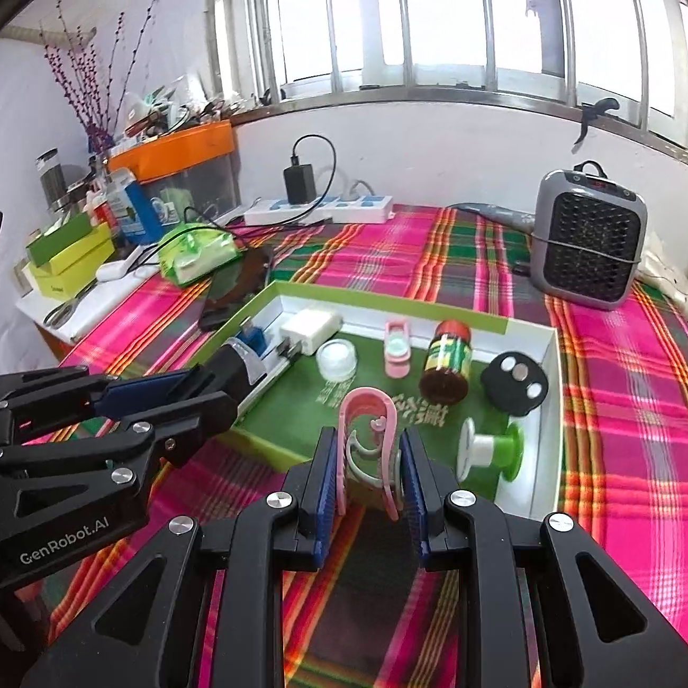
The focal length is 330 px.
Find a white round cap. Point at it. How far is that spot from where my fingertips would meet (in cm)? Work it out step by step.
Where the fingertips would meet: at (369, 445), depth: about 12.9 cm
White round cap: at (337, 354), depth: about 22.6 cm
Ahead = object depth - fingertip depth = 22.6 - 12.9 = 9.7 cm
Right of the fingertips: about -2.1 cm
Down from the fingertips: about -3.7 cm
Straight-line distance = sqrt(ahead^2 + right^2 + down^2) = sqrt(9.7^2 + (-2.1)^2 + (-3.7)^2) = 10.6 cm
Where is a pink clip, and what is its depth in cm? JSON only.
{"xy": [363, 400], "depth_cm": 12.3}
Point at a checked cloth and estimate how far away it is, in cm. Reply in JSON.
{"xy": [640, 431], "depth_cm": 17.1}
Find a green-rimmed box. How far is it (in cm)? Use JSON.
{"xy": [281, 426], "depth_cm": 20.6}
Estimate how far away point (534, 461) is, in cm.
17.0
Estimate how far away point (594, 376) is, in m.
0.215
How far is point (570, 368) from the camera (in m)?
0.224
